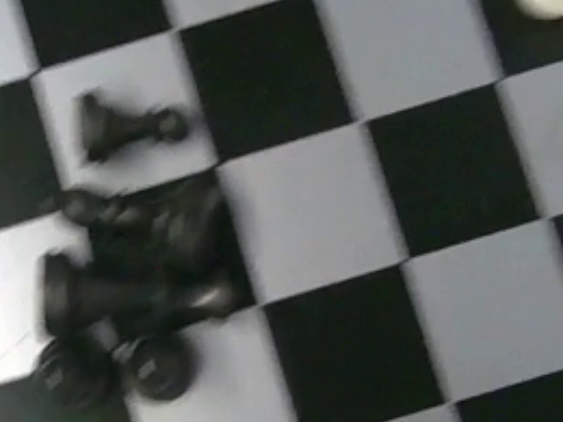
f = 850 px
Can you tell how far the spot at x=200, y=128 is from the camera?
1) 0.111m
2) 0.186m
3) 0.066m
2
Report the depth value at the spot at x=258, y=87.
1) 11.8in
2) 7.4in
2
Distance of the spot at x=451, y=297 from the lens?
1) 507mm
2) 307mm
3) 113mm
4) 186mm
4
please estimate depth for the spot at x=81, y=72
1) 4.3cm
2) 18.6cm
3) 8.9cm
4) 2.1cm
2
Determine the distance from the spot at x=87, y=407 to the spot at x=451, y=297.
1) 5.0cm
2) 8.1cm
2
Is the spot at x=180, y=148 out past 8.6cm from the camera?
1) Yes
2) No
1
